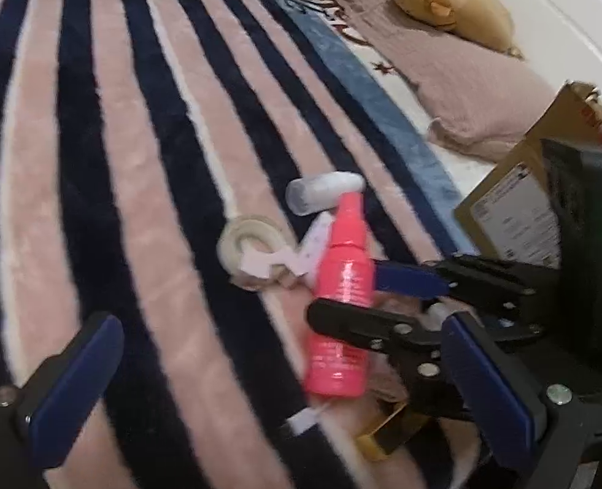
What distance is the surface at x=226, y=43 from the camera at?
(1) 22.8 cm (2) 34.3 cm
(2) 34.3 cm
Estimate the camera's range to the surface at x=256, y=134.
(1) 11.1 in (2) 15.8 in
(1) 11.1 in
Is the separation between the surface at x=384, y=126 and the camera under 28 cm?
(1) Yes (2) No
(2) No
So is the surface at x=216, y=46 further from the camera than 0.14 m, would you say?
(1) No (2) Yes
(2) Yes
